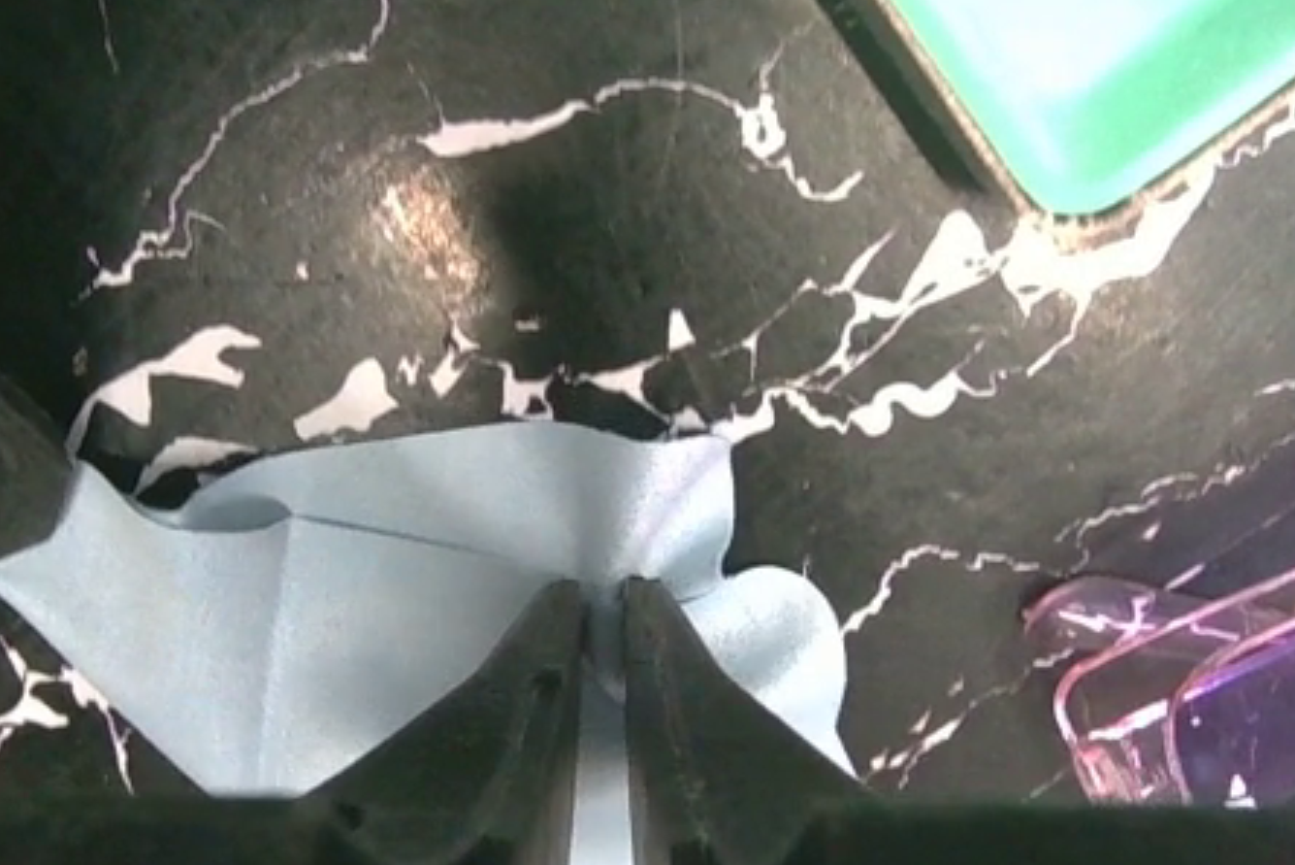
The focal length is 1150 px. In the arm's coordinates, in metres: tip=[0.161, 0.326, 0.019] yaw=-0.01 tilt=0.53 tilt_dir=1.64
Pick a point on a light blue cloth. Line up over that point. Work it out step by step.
Light blue cloth: pixel (277, 621)
Spot straight below the gripper: (601, 611)
Error right in the picture ≈ -0.043 m
Error up in the picture ≈ -0.003 m
Picture right, in the arm's axes = (cos(yaw), sin(yaw)) = (cos(-0.01), sin(-0.01)) = (1.000, -0.010)
Picture up, in the arm's axes = (-sin(yaw), cos(yaw)) = (0.010, 1.000)
Move = error right × picture right + error up × picture up = -0.043 × (1.000, -0.010) + (-0.003) × (0.010, 1.000) = (-0.043, -0.003) m
New position = tip + move = (0.161, 0.326) + (-0.043, -0.003) = (0.118, 0.323) m
Distance to move = √((-0.043)² + (-0.003)²) = 0.043 m
Lined up before the move (within 0.02 m)? 0.043 ≥ 0.02, so no
